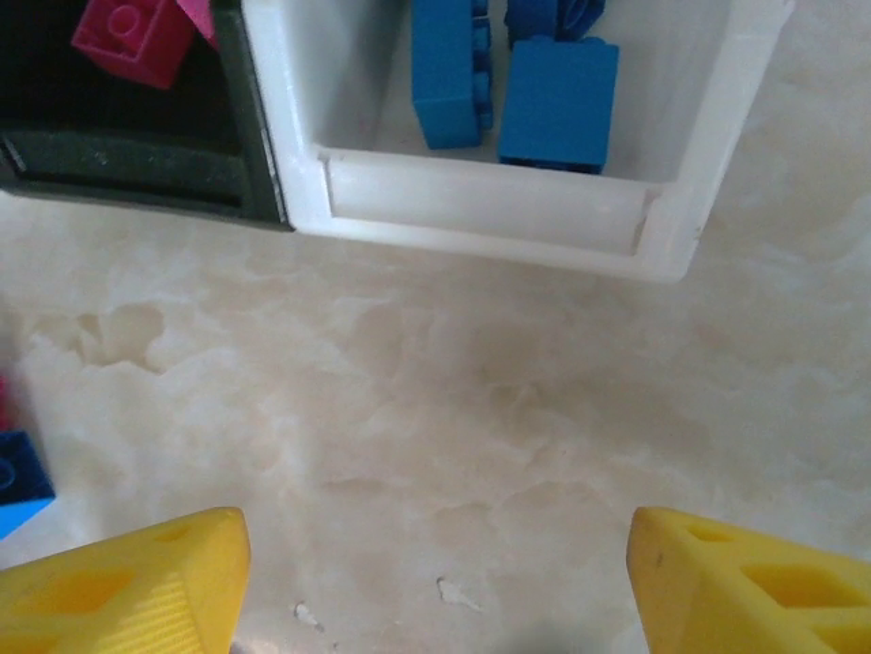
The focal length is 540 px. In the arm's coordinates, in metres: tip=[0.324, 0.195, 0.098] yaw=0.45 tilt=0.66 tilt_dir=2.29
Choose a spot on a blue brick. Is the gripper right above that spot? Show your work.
Blue brick: at (561, 82)
Where the gripper would land: (490, 486)
Gap right in the image ≈ 0.027 m
Gap up in the image ≈ 0.120 m
Image right, in the arm's axes = (cos(yaw), sin(yaw)) = (cos(0.45), sin(0.45)) = (0.900, 0.435)
Image up, in the arm's axes = (-sin(yaw), cos(yaw)) = (-0.435, 0.900)
Move = gap right * image right + gap up * image up = 0.027 * (0.900, 0.435) + 0.120 * (-0.435, 0.900) = (-0.028, 0.120) m
New position = tip + move = (0.324, 0.195) + (-0.028, 0.120) = (0.296, 0.315) m
Length of the move = sqrt((-0.028)^2 + 0.120^2) = 0.123 m
Lined up (within 0.02 m)? 0.123 >= 0.02, so no
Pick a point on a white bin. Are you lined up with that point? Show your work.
White bin: at (361, 177)
Where the gripper would land: (490, 486)
Gap right in the image ≈ -0.031 m
Gap up in the image ≈ 0.090 m
Image right, in the arm's axes = (cos(yaw), sin(yaw)) = (cos(0.45), sin(0.45)) = (0.900, 0.435)
Image up, in the arm's axes = (-sin(yaw), cos(yaw)) = (-0.435, 0.900)
Move = gap right * image right + gap up * image up = -0.031 * (0.900, 0.435) + 0.090 * (-0.435, 0.900) = (-0.067, 0.068) m
New position = tip + move = (0.324, 0.195) + (-0.067, 0.068) = (0.257, 0.263) m
Length of the move = sqrt((-0.067)^2 + 0.068^2) = 0.095 m
Lined up (within 0.02 m)? 0.095 >= 0.02, so no
